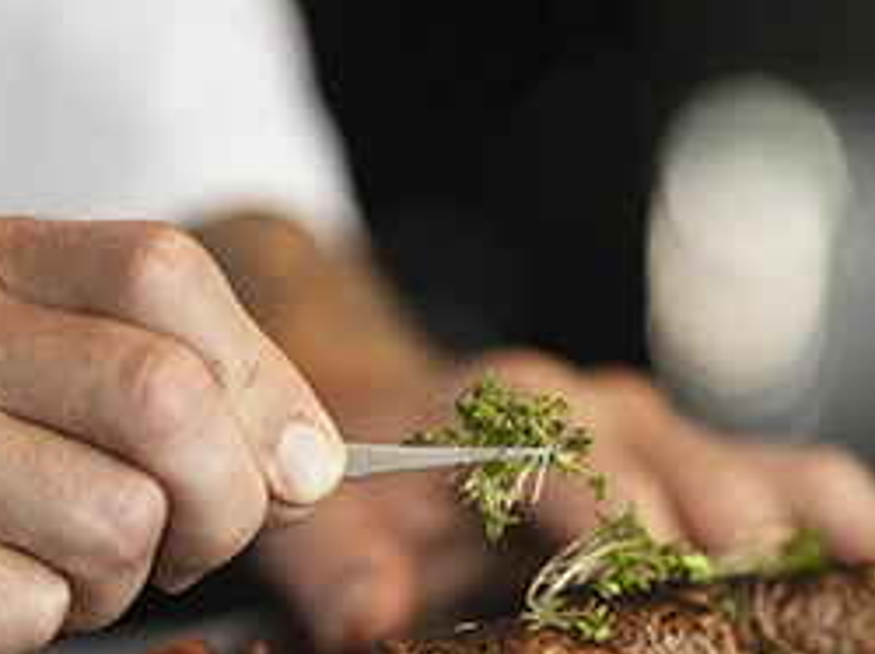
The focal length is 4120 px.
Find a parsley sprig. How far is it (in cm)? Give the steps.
Position in the image: (512, 428)
Opposite edges: (442, 407), (603, 487)
Span in the image = sqrt((603 - 442)**2 + (487 - 407)**2) = 180 px
Physical span ~ 3.6 cm
Distance = focal length * physical span / span in the image = 4120 * 3.6 / 180 = 82.4 cm
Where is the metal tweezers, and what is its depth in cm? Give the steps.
Position in the image: (425, 456)
Opposite edges: (348, 463), (547, 452)
Span in the image = sqrt((547 - 348)**2 + (463 - 452)**2) = 199 px
Physical span ~ 3.8 cm
Distance = focal length * physical span / span in the image = 4120 * 3.8 / 199 = 78.7 cm
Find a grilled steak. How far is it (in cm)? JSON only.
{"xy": [649, 648], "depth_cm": 81.2}
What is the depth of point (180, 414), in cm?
75.1
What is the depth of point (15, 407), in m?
0.767
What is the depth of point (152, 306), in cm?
75.8
